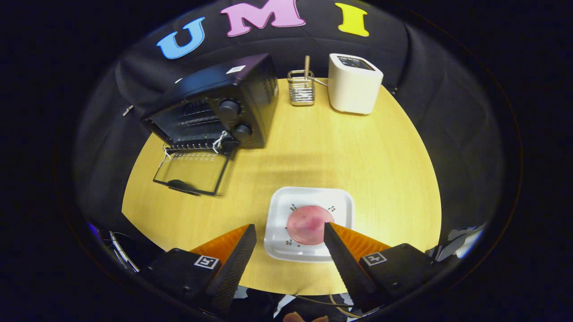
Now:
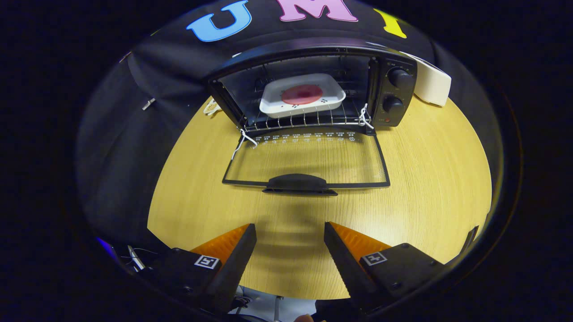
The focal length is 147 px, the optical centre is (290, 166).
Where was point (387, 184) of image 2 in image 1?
[213, 193]
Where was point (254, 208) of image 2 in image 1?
[168, 199]
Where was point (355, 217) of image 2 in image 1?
[209, 213]
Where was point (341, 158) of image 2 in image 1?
[213, 171]
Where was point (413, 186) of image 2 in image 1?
[258, 200]
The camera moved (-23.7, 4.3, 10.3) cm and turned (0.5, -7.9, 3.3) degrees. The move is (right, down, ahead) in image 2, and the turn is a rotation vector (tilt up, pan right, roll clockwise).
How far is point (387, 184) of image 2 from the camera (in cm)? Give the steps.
In image 1: (213, 193)
Lens distortion: too large to triangulate
Estimated depth ≈ 16.9 cm
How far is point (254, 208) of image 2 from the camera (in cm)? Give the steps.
In image 1: (168, 199)
Lens distortion: too large to triangulate
Estimated depth ≈ 24.9 cm
